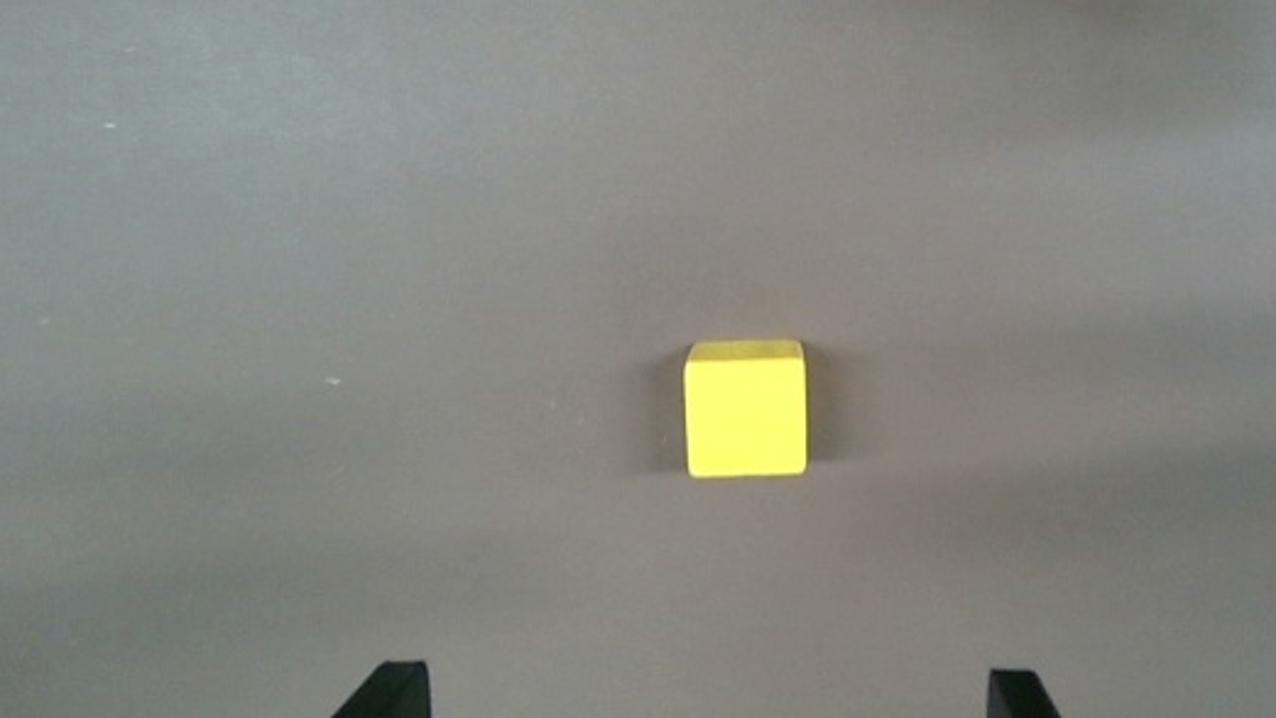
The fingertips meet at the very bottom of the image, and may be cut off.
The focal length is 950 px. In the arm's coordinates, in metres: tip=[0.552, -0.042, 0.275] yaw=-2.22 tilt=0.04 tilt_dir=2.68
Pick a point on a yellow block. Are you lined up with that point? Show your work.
Yellow block: pixel (743, 385)
Going straight down, the gripper lands at: (744, 405)
Gap right in the image ≈ 0.000 m
Gap up in the image ≈ 0.009 m
Image right, in the arm's axes = (cos(yaw), sin(yaw)) = (cos(-2.22), sin(-2.22)) = (-0.605, -0.797)
Image up, in the arm's axes = (-sin(yaw), cos(yaw)) = (0.797, -0.605)
Move = gap right × image right + gap up × image up = 0.000 × (-0.605, -0.797) + 0.009 × (0.797, -0.605) = (0.007, -0.005) m
Goal = tip + move = (0.552, -0.042) + (0.007, -0.005) = (0.559, -0.047) m
Distance to move = √(0.007² + (-0.005)²) = 0.009 m
Lined up (within 0.02 m)? 0.009 < 0.02, so yes
